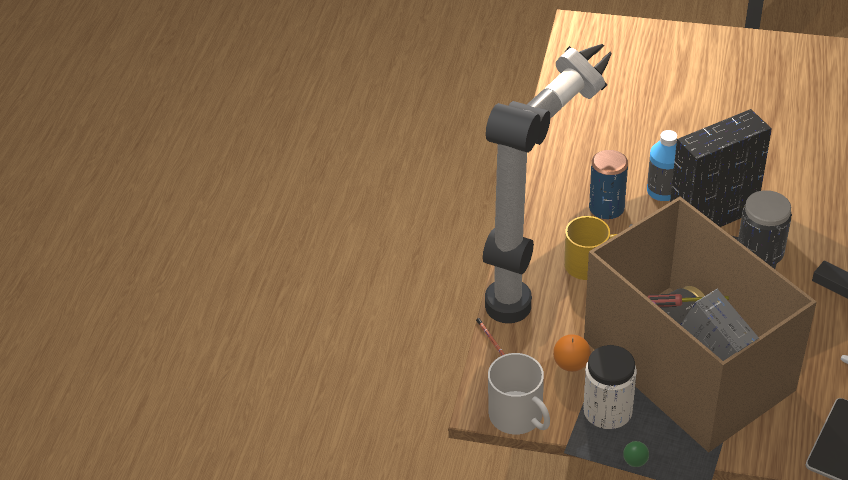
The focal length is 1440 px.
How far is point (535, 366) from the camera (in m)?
2.31
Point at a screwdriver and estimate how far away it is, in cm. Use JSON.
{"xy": [672, 299], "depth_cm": 236.3}
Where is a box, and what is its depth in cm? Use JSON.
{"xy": [722, 166], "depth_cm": 251.2}
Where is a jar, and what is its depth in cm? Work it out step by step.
Location: (609, 387)
Opposite edges: (607, 428), (612, 345)
Apparent size = √((612 - 607)² + (428 - 345)²) = 83 px
Real size ≈ 14.0 cm
Depth = focal length · real size / apparent size = 1440 · 14.0 / 83 = 242.9 cm
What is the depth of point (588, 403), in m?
2.31
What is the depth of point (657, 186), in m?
2.67
